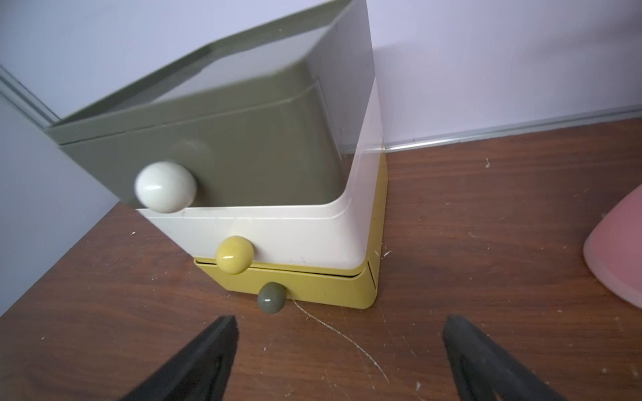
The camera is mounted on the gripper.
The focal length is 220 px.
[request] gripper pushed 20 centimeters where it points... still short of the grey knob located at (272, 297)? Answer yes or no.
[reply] No
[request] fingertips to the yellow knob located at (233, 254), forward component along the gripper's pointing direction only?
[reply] 7.7 centimeters or so.
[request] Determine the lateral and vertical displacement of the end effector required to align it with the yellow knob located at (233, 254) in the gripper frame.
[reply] You'd move 7.8 centimeters left and 2.5 centimeters down.
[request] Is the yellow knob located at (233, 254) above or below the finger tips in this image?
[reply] The yellow knob located at (233, 254) appears above the finger tips in the image.
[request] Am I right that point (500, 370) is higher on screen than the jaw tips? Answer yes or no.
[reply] No.
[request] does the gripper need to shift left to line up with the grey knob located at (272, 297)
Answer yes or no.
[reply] Yes
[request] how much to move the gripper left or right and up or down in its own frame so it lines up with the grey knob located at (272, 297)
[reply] Move the gripper 6.0 centimeters left and 9.0 centimeters down.
